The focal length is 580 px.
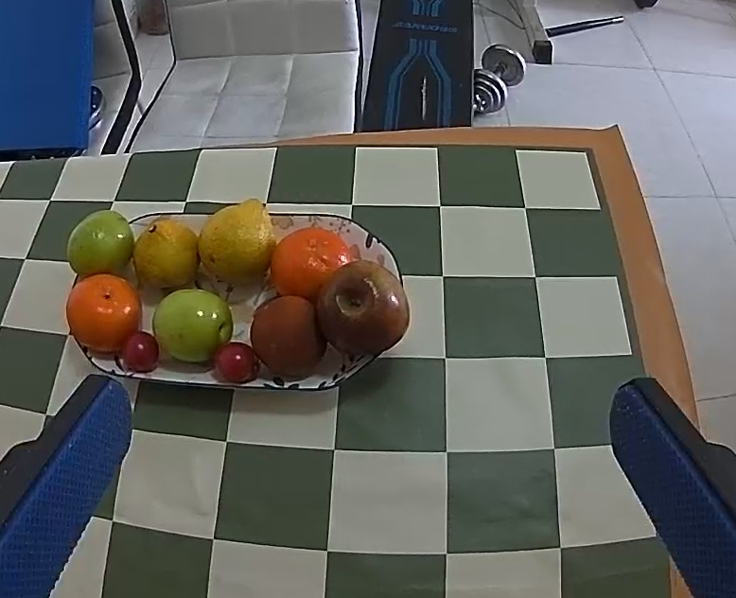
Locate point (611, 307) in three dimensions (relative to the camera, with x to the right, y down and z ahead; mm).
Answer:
(202, 12, 459)

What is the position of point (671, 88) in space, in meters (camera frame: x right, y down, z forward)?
(1.016, -0.667, 1.661)

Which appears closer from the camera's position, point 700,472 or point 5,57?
point 700,472

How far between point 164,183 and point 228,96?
583mm

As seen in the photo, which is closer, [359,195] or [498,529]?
[498,529]

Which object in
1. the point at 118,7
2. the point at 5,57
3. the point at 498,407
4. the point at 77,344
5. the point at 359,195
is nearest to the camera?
the point at 498,407

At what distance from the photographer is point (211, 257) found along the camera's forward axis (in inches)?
17.06

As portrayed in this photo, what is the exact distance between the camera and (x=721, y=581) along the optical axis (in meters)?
0.070

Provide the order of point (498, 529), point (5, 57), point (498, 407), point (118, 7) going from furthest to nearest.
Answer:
point (118, 7) > point (5, 57) > point (498, 407) > point (498, 529)

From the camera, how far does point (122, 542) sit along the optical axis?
0.371m

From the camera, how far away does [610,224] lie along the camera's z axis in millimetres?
502

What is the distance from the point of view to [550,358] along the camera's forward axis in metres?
0.439

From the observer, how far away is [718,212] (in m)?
1.389

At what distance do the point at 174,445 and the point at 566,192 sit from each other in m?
0.405

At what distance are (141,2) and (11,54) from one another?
113.3 cm

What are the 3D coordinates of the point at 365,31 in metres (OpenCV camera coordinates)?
(-0.007, -0.840, 1.711)

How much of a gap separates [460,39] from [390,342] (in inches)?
54.34

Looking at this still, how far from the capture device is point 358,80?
107.2 centimetres

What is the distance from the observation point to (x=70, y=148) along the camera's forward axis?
0.951 m

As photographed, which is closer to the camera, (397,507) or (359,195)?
(397,507)

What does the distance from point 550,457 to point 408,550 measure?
0.393ft

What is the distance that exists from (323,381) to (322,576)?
0.139m

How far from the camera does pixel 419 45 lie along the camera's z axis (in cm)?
151.8
